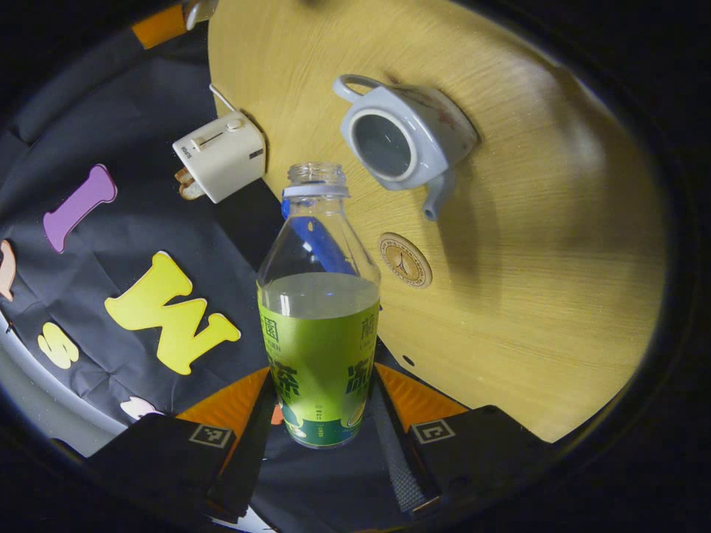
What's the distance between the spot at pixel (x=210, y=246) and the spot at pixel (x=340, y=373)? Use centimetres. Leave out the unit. 55.4
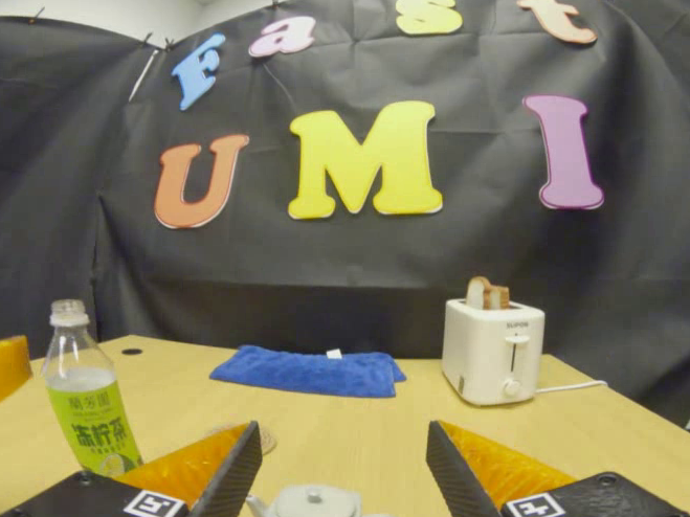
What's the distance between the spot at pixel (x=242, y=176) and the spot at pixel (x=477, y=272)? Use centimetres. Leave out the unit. 63.8
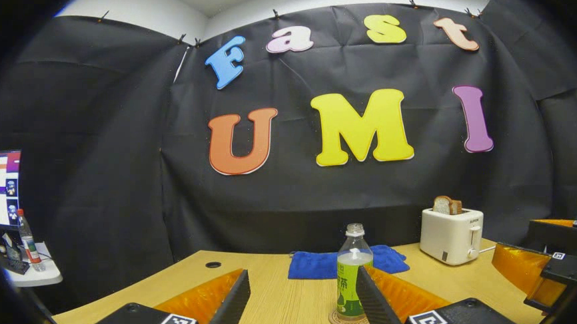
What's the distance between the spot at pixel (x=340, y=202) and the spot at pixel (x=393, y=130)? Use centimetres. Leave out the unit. 33.4
